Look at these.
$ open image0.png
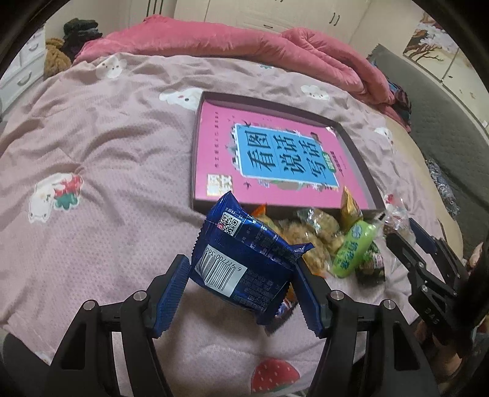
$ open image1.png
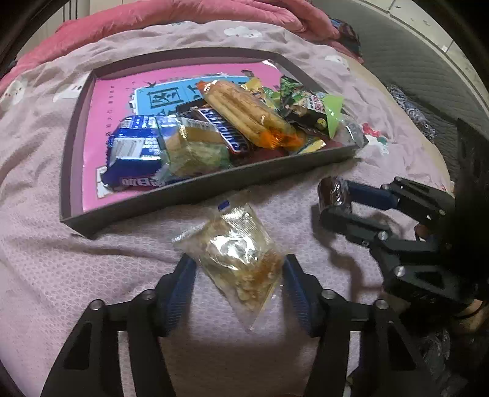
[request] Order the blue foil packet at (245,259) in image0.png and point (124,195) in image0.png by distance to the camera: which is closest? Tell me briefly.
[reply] The blue foil packet at (245,259) in image0.png.
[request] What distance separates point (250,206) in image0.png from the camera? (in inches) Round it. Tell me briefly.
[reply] It's about 7 inches away.
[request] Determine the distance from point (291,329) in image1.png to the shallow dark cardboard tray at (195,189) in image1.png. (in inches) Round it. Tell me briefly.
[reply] My estimate is 5 inches.
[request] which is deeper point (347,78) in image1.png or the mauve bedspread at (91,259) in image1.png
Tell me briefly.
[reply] point (347,78) in image1.png
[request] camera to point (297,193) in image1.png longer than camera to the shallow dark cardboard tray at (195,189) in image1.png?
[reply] yes
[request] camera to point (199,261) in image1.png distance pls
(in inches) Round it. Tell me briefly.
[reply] About 4 inches.
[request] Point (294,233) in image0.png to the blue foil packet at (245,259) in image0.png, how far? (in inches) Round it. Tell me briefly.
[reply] Around 3 inches.
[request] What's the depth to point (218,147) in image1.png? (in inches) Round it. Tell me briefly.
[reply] Depth: 5 inches.
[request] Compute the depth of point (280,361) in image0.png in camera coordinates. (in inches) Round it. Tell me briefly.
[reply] 6 inches or so.
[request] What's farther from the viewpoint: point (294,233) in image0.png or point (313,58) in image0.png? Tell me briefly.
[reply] The farther one is point (313,58) in image0.png.
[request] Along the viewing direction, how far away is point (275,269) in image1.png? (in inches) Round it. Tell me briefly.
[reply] I'd say 4 inches.
